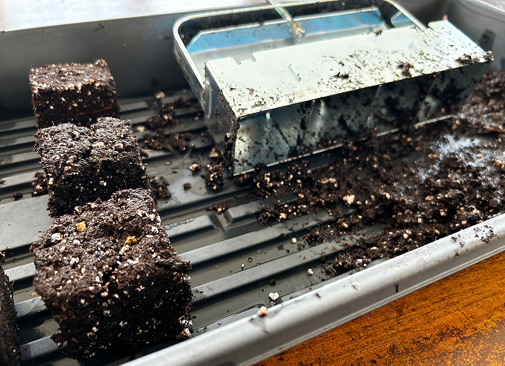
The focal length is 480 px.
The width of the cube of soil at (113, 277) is 5.4 centimetres.
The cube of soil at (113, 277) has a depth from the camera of 18.2 centimetres.
